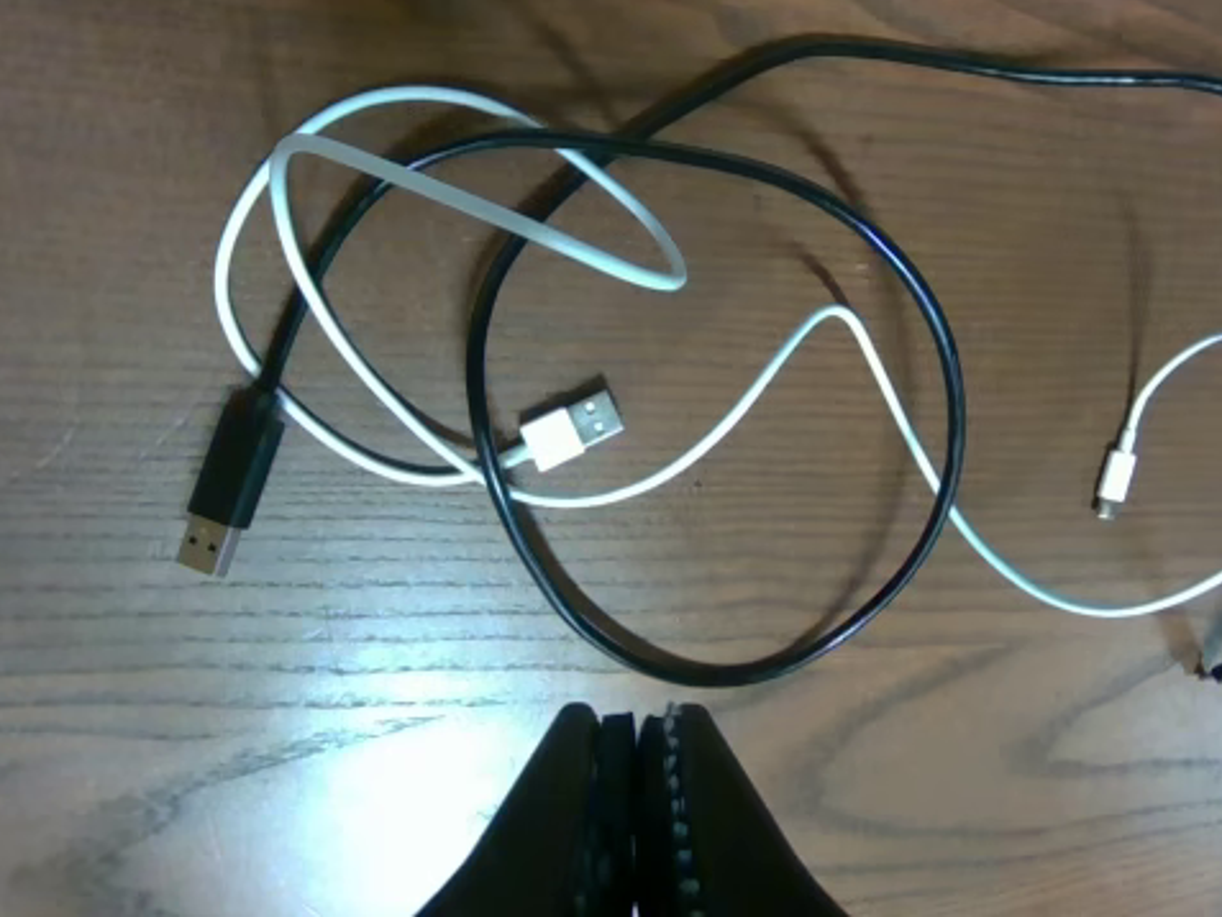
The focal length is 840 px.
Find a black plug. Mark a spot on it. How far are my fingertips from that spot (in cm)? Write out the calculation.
Where the fingertips would meet: pixel (629, 753), depth ≈ 9.5 cm
Black plug: pixel (247, 439), depth ≈ 19.6 cm
Forward = object depth - fingertip depth = 19.6 - 9.5 = 10.1 cm
Right of the fingertips ≈ -9.1 cm
Down from the fingertips ≈ -3.8 cm
Total distance = √(forward² + right² + down²) = √(10.1² + (-9.1)² + (-3.8)²) = 14.1 cm
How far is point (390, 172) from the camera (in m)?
0.195
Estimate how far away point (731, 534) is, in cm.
25.1
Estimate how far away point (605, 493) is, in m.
0.236
